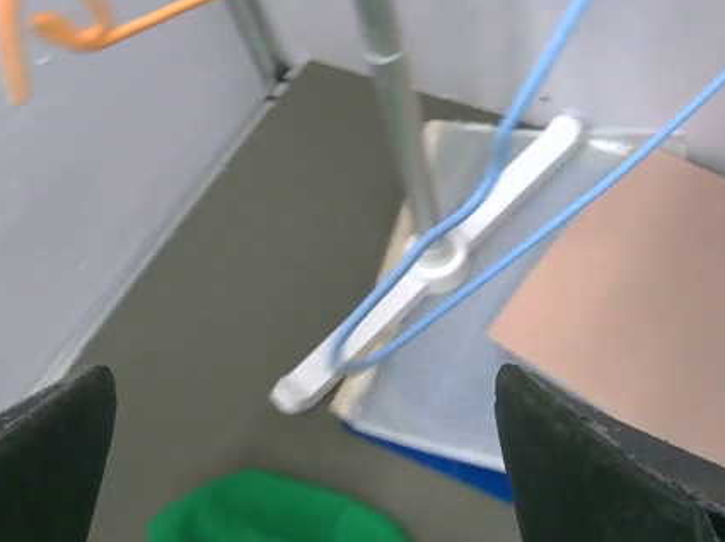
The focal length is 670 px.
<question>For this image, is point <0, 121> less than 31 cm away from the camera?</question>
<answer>No</answer>
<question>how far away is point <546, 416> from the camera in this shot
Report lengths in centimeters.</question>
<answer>11.9 cm</answer>
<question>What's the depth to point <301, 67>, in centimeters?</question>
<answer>78.9 cm</answer>
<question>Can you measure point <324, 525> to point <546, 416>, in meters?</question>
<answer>0.428 m</answer>
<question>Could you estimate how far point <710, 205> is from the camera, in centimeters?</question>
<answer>56.3 cm</answer>
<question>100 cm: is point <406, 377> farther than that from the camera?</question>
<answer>No</answer>
